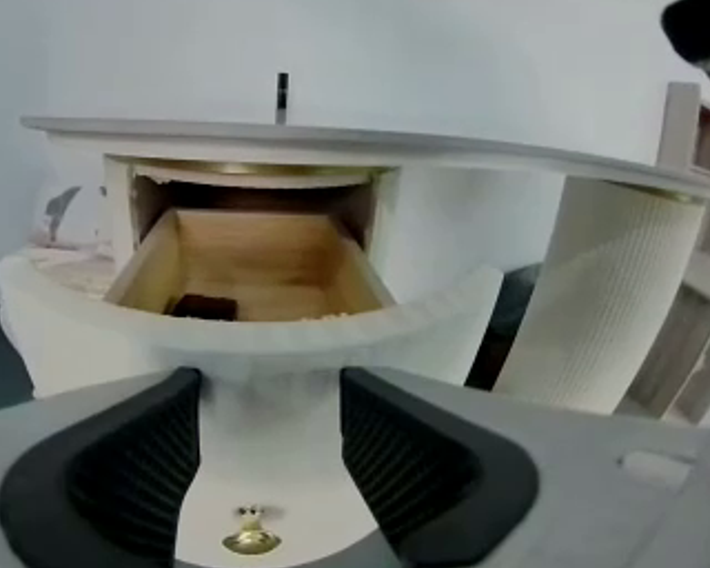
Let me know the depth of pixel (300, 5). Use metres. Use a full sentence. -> The camera's distance to pixel (300, 5) comes out to 0.582 metres.
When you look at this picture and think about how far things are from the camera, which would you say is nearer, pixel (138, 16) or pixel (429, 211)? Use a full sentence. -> Of pixel (138, 16) and pixel (429, 211), the one in front from the camera's view is pixel (138, 16).
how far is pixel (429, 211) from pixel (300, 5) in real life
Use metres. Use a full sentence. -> Taking depth into account, pixel (300, 5) and pixel (429, 211) are 0.604 metres apart.
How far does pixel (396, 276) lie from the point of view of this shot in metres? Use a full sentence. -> The depth of pixel (396, 276) is 0.958 metres.
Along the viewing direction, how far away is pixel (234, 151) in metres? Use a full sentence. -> From the lens, pixel (234, 151) is about 0.183 metres away.
